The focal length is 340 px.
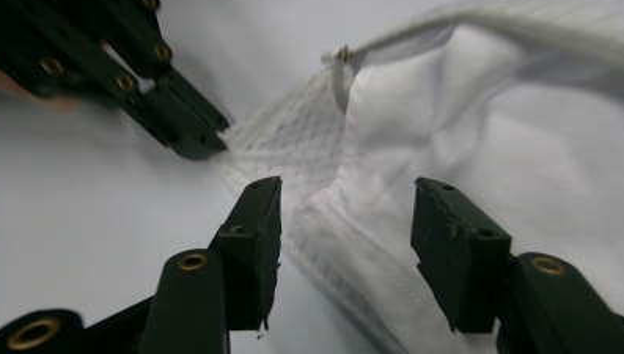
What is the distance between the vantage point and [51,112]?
0.625 feet

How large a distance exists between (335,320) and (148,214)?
0.096 meters

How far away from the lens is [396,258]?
11.7 cm

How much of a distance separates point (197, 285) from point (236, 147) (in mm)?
106

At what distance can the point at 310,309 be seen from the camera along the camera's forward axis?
0.427 ft

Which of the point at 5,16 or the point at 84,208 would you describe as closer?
the point at 5,16

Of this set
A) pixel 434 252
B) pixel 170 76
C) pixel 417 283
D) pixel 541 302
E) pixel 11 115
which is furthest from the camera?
pixel 11 115

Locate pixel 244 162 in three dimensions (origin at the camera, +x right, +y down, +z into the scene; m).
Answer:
(-0.032, -0.007, 0.162)

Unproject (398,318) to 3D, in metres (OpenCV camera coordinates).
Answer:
(0.026, 0.042, 0.101)

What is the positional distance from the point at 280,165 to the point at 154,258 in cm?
6.7

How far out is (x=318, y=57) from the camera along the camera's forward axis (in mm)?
207

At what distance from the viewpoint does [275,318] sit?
0.425ft

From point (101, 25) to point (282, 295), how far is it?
13.1 cm

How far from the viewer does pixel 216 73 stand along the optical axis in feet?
0.666

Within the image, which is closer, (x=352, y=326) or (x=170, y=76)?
(x=352, y=326)

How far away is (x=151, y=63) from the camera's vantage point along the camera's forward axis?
0.141 metres

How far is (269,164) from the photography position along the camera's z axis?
161 mm

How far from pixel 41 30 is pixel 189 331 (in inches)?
4.99

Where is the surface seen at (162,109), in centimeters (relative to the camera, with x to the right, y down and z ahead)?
(-6.1, -2.8, 13.9)

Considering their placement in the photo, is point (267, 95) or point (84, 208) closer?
point (84, 208)

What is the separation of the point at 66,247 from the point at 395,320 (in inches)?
5.56

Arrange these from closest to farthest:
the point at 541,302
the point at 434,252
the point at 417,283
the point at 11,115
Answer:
1. the point at 541,302
2. the point at 434,252
3. the point at 417,283
4. the point at 11,115

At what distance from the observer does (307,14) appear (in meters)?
0.230
